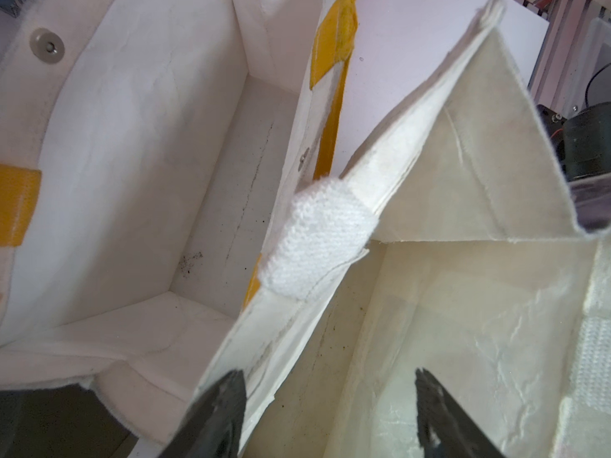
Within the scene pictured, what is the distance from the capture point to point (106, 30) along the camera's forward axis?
0.571 feet

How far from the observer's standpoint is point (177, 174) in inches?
11.48

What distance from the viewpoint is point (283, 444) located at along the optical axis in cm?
35.0

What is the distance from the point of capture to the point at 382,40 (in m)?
0.398

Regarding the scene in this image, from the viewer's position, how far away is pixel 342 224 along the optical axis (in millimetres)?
96

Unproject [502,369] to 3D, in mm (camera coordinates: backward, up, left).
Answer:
(-147, -74, -111)

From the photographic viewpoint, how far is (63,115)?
0.557 feet

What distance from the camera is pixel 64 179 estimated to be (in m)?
0.179

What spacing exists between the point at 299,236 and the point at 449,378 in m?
0.157

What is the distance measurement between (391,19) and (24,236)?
0.468 meters

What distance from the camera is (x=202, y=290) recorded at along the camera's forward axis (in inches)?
14.18

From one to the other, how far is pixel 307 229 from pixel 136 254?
0.230 meters

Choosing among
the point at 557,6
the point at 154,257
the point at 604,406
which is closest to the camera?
the point at 604,406

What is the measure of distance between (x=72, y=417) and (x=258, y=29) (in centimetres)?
32.5

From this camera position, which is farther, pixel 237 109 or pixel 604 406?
pixel 237 109

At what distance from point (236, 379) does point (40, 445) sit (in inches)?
7.16

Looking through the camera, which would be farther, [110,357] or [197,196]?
[197,196]

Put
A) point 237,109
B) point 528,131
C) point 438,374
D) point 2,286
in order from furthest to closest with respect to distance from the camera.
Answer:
point 237,109, point 438,374, point 2,286, point 528,131

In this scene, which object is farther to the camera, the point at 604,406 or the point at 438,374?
the point at 438,374

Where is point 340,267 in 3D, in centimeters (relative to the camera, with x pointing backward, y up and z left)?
(-10.4, -1.4, -1.4)

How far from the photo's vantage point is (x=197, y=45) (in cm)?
25.0

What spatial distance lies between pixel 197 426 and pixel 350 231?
0.069 metres

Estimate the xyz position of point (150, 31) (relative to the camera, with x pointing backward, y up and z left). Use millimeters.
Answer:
(-201, 126, 105)
